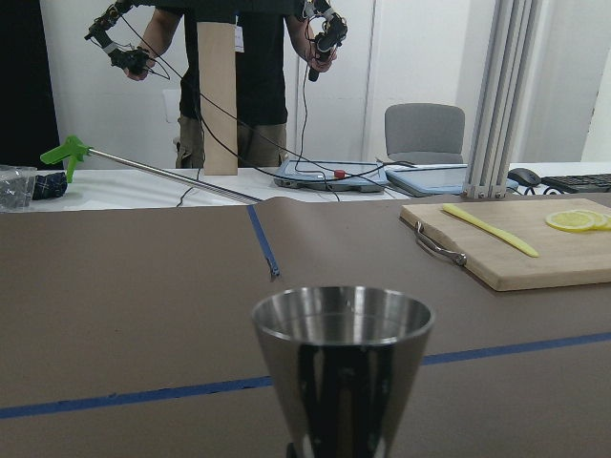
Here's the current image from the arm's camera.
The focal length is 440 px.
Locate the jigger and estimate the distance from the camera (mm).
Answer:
(342, 367), 165 mm
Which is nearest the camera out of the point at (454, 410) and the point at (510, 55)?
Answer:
The point at (454, 410) sits closer.
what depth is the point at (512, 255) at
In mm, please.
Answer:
Looks like 493 mm.
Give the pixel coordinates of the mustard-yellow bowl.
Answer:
There isn't a mustard-yellow bowl in this view.
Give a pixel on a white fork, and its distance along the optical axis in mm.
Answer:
There isn't a white fork in this view.
